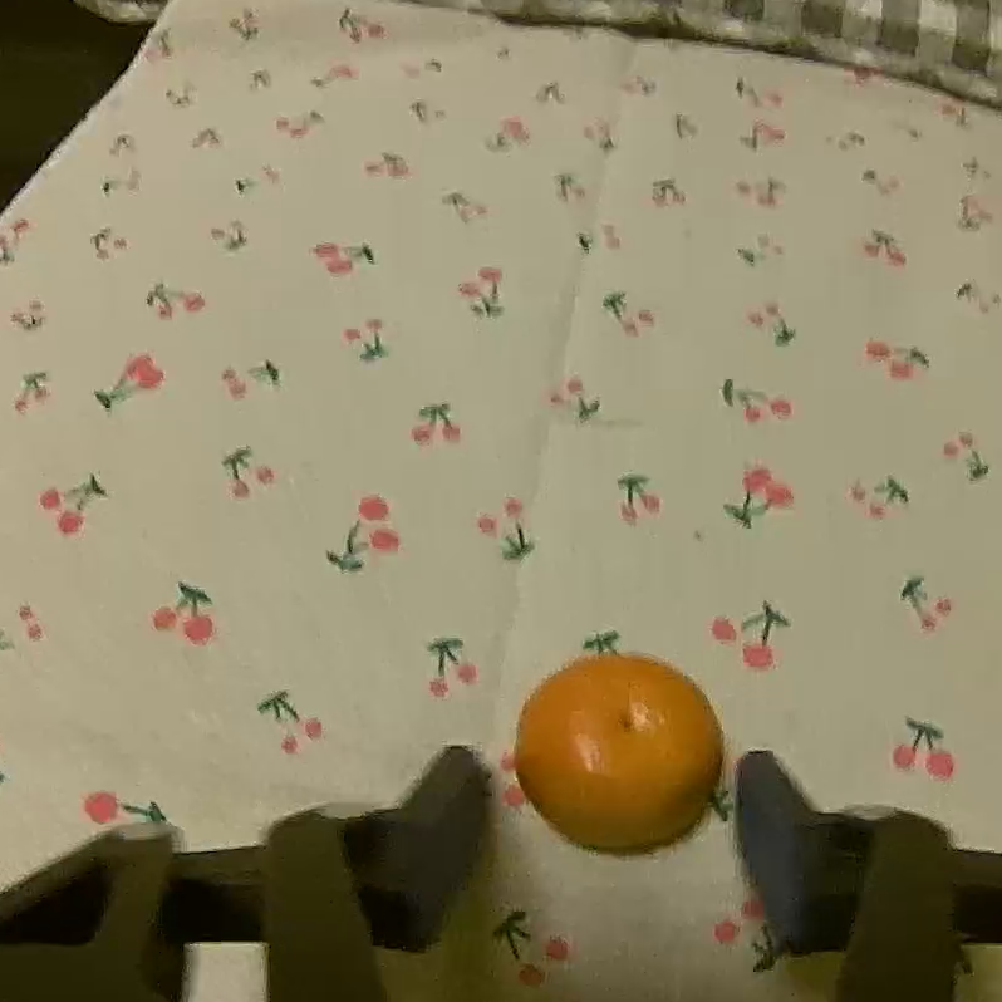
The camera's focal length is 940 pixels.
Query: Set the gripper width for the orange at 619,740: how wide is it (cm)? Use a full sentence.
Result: Measured across, the orange at 619,740 comes to 3.4 cm.
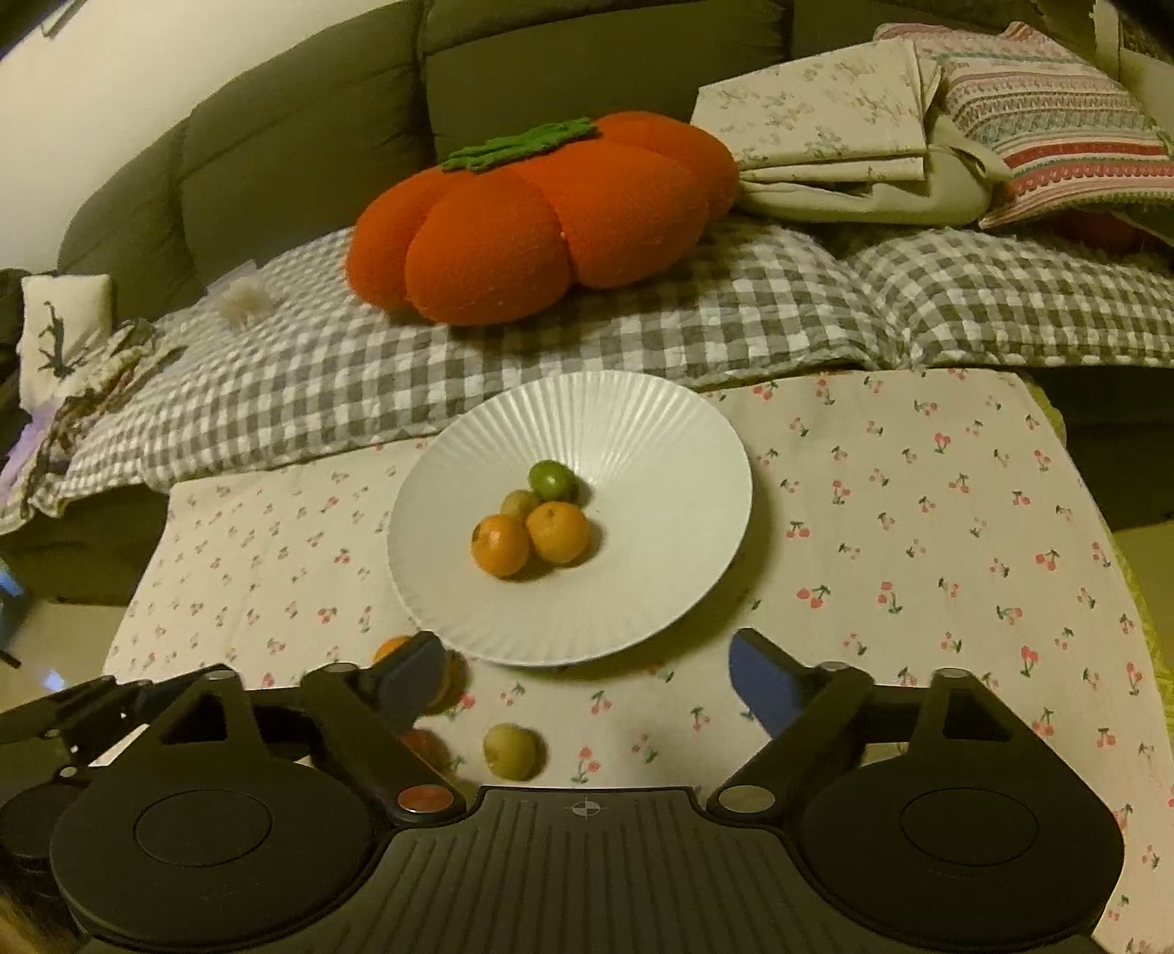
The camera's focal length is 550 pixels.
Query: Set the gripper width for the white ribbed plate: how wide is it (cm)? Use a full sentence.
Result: Measured across, the white ribbed plate comes to 21.0 cm.
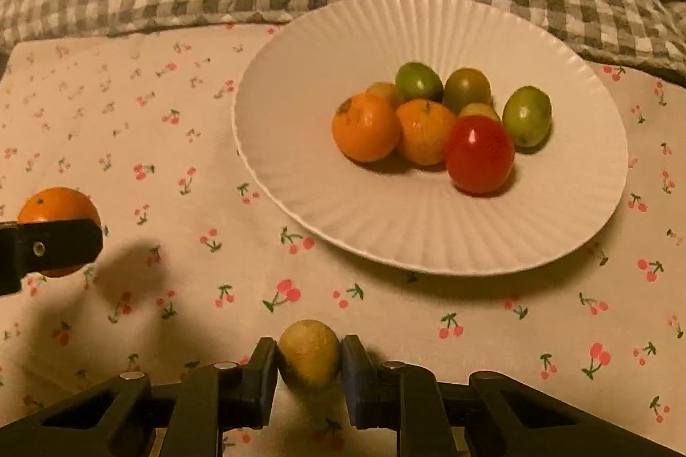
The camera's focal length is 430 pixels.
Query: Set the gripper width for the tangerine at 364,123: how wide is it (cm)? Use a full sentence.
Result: Measured across, the tangerine at 364,123 comes to 3.3 cm.
